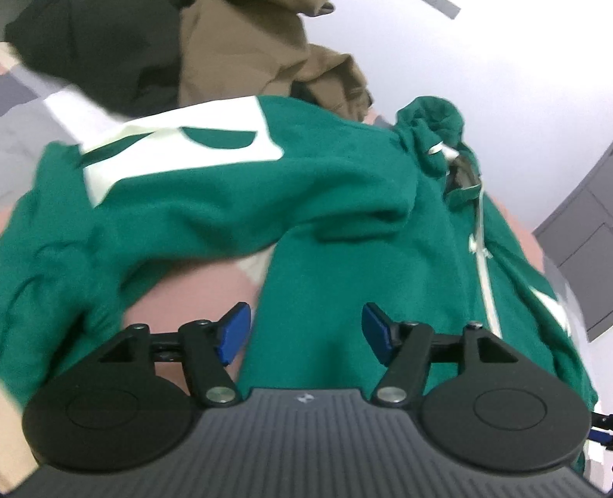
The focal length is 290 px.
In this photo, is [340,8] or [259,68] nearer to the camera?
[259,68]

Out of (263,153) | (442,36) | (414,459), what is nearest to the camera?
(414,459)

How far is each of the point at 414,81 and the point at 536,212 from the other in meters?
1.136

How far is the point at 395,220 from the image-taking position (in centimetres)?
27.3

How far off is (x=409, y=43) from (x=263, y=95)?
4.521 ft

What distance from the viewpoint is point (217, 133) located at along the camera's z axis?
0.812ft

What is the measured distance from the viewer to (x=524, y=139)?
1216mm

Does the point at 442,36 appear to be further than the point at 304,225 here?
Yes

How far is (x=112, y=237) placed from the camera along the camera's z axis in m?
0.124

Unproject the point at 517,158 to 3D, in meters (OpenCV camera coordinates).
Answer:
(1.235, -0.520, 1.298)

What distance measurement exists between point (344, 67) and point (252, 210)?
0.423 metres

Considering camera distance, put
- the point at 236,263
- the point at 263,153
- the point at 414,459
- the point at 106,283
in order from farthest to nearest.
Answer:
the point at 263,153 → the point at 236,263 → the point at 106,283 → the point at 414,459

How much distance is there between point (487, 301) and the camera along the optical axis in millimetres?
333

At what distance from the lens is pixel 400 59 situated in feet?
4.041

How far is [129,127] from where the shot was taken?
0.651ft

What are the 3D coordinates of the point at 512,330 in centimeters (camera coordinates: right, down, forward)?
(29.1, 11.8, 32.2)

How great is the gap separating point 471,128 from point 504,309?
138.9 centimetres

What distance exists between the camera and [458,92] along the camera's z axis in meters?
1.230

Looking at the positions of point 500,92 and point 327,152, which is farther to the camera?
point 500,92

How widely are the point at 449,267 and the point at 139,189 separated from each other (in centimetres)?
29.1

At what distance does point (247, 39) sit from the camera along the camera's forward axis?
0.299m

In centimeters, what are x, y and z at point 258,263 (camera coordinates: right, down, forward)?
(-3.7, 1.1, 22.2)

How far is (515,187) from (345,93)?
59.62 inches
